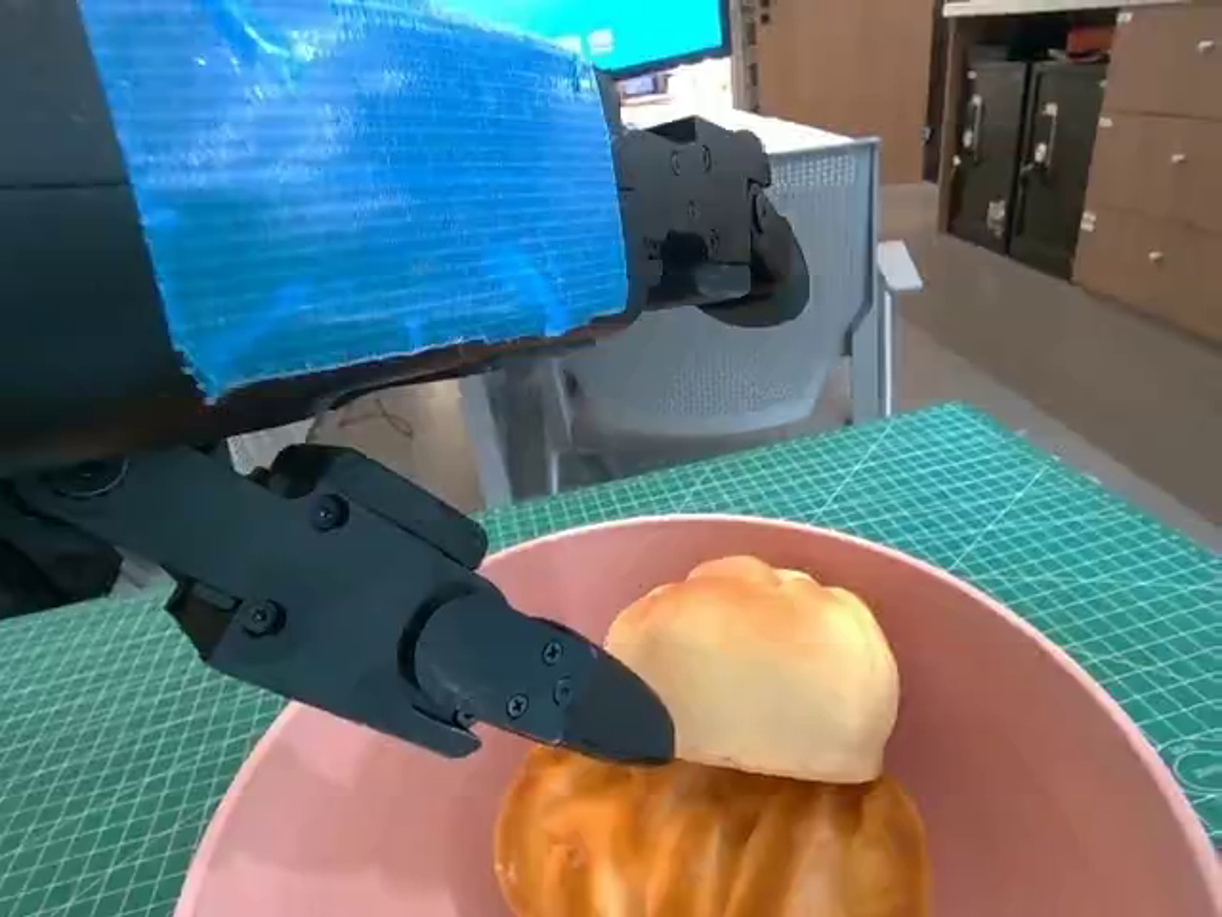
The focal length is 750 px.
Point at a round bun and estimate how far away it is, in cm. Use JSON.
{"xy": [770, 663], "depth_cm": 16.8}
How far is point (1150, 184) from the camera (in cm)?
207.0
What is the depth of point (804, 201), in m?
0.87
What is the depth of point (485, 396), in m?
1.47
